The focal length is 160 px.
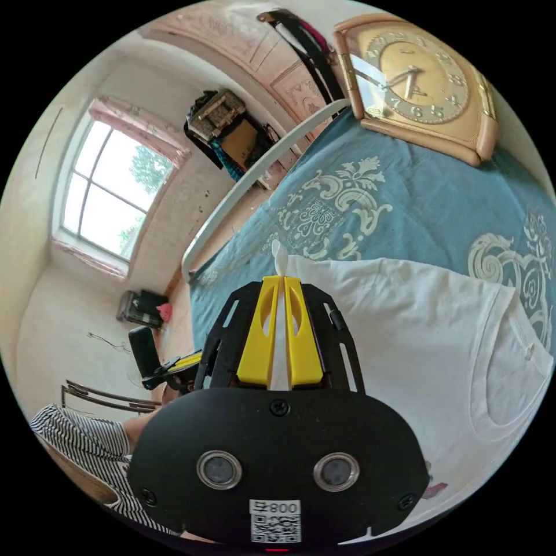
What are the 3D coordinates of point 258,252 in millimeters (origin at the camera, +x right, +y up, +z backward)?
(-65, 89, -466)

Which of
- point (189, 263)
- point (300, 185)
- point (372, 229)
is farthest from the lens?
point (189, 263)

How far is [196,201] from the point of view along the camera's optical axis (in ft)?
7.968

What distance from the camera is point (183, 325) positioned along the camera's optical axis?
96.77 inches

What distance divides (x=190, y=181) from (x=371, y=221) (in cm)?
293.5

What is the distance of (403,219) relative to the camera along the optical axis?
23.0 centimetres

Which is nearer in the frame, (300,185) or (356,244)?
(356,244)

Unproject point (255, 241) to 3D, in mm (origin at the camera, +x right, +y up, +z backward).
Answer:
(-79, 130, -496)

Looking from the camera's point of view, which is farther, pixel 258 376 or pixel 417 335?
pixel 417 335

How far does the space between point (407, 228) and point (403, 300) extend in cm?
13.1

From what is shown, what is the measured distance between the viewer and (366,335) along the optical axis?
215mm

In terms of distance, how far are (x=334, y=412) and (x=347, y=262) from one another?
0.880ft

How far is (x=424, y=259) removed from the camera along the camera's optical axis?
0.193 metres

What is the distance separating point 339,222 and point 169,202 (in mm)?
3109

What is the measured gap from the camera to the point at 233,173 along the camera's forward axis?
1776 mm

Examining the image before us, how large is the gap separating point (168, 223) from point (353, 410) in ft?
11.389

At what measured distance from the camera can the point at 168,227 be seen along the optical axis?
8.409 ft

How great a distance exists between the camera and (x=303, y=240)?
1.217ft

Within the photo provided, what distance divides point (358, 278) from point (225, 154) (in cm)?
207.8

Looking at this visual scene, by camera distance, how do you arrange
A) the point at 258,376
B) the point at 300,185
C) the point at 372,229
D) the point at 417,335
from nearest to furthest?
the point at 258,376, the point at 417,335, the point at 372,229, the point at 300,185

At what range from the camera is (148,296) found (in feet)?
10.169

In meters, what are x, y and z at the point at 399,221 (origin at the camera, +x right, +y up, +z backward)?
(0.215, 0.111, -0.235)

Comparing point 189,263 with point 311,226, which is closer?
point 311,226
